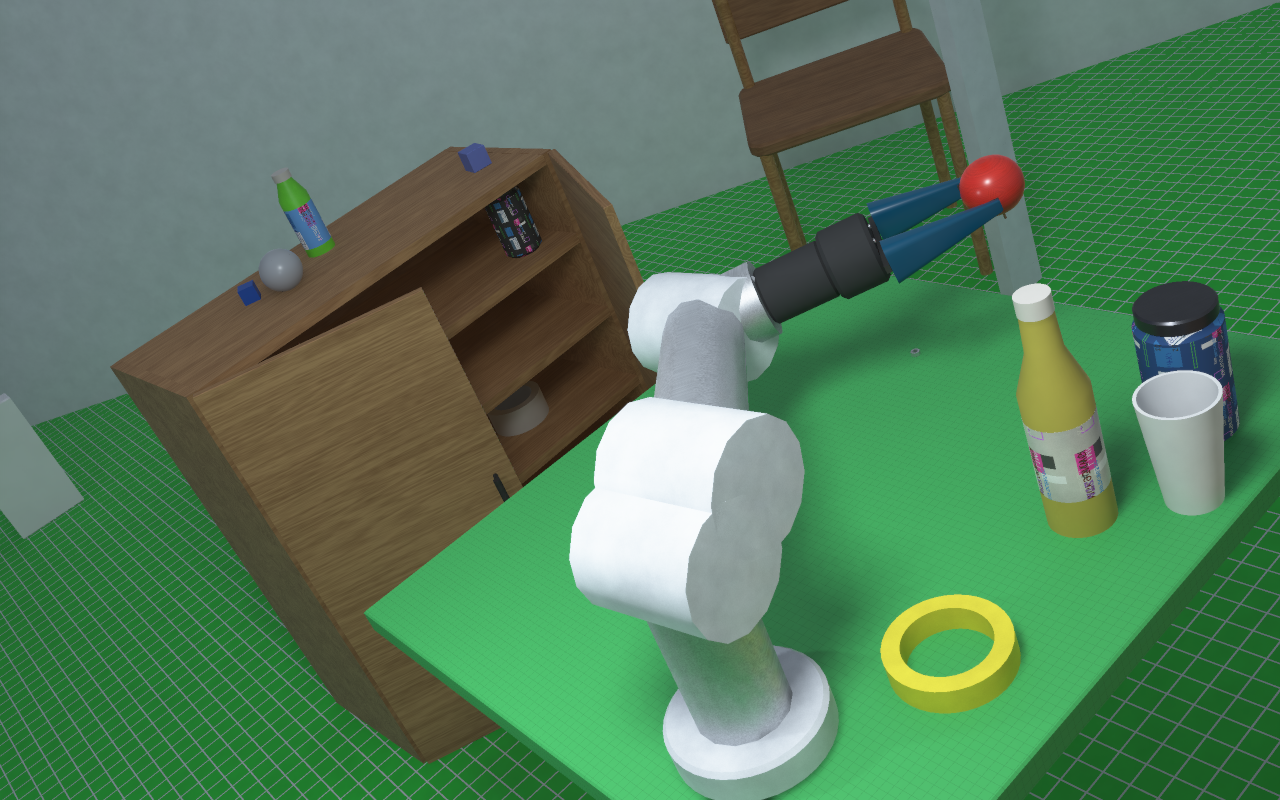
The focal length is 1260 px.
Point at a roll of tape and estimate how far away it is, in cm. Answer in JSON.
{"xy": [961, 685], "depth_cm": 96.3}
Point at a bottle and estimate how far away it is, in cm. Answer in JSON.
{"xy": [1061, 423], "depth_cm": 102.1}
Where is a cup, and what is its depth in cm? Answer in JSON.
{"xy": [1184, 439], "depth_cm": 100.8}
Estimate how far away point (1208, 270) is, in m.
2.492
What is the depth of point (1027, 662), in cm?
99.1
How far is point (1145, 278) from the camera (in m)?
2.548
